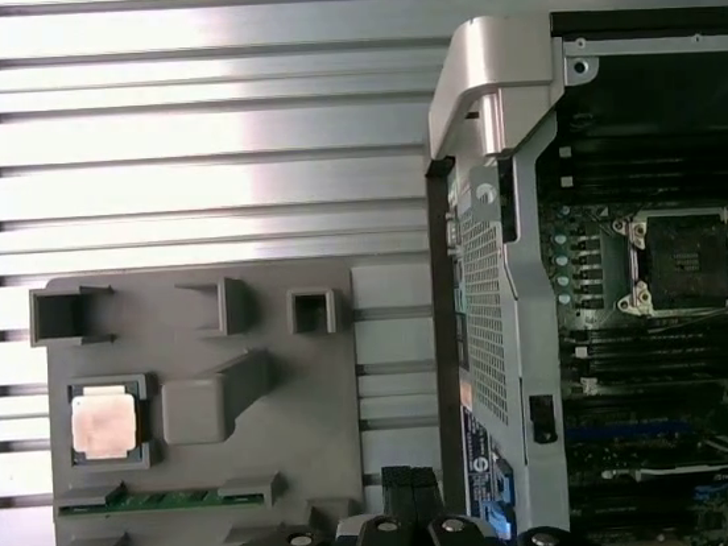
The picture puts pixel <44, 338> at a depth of 13.4 inches.
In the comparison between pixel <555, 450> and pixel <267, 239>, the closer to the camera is pixel <555, 450>.
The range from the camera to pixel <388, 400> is 14.8 inches.
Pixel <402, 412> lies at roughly 14.8 inches from the camera.
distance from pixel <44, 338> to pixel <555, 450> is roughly 12.4 inches
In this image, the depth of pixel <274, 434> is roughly 14.6 inches.
